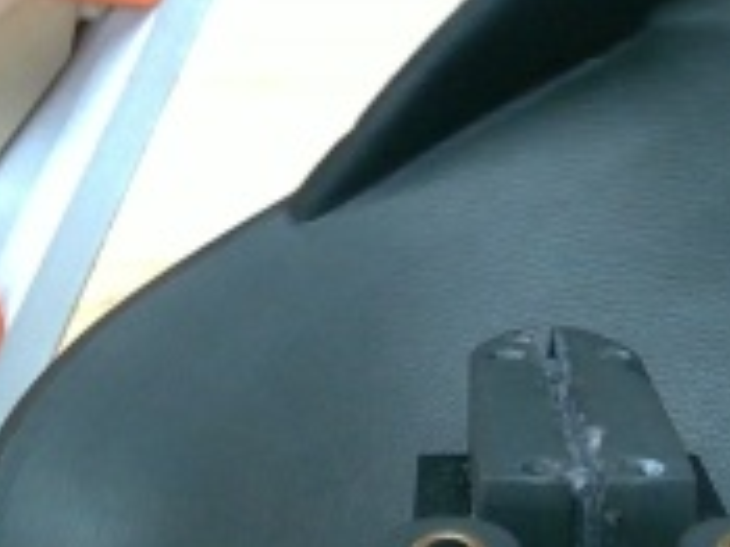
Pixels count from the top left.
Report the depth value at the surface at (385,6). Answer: Its depth is about 190 millimetres.
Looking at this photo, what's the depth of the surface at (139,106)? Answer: That's 192 millimetres.
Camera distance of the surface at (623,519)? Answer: I'd say 74 millimetres.
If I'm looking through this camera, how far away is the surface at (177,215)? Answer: I'd say 182 millimetres.
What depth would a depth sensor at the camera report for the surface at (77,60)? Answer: It's 198 millimetres away.
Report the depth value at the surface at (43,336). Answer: 173 millimetres, roughly.
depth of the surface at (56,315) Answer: Roughly 175 millimetres from the viewpoint.
